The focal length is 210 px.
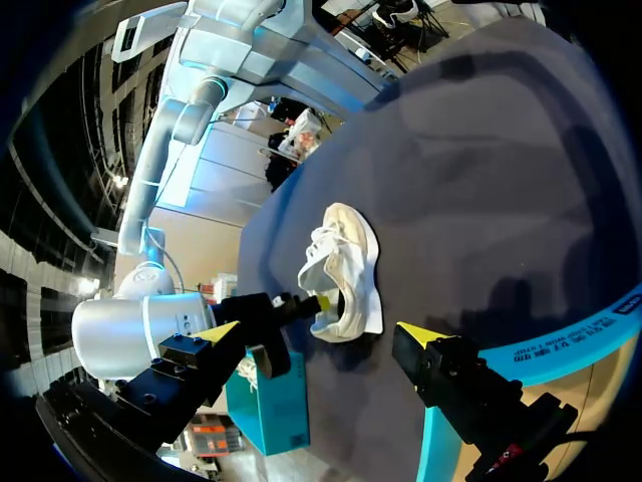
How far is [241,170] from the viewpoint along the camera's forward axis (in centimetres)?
256.1

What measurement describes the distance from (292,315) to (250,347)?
0.238ft

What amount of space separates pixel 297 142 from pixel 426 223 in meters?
2.430

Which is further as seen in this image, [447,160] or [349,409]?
[349,409]

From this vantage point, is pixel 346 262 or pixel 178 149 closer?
pixel 346 262

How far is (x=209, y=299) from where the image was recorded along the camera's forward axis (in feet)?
5.614

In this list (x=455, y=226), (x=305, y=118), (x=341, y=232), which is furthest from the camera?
(x=305, y=118)

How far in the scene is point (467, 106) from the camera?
0.863 ft

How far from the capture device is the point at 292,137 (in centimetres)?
239.9

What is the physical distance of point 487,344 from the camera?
0.654ft

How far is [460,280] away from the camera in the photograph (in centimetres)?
25.9

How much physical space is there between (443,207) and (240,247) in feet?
3.633

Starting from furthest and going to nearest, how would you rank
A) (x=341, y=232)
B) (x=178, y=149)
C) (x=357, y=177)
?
(x=178, y=149) → (x=357, y=177) → (x=341, y=232)

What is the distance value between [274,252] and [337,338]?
0.516m

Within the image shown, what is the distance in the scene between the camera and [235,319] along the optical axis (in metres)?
0.232

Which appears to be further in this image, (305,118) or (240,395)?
(305,118)

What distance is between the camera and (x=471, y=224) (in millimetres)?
258

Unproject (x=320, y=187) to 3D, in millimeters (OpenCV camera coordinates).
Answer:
(4, -174, 612)

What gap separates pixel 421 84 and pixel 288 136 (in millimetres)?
2466

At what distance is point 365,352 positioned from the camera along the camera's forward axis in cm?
36.8

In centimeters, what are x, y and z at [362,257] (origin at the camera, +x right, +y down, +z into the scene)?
(7.7, 2.0, 37.2)

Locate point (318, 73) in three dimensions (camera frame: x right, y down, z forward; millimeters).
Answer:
(-2, -664, 619)

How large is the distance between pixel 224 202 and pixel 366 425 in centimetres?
247.9
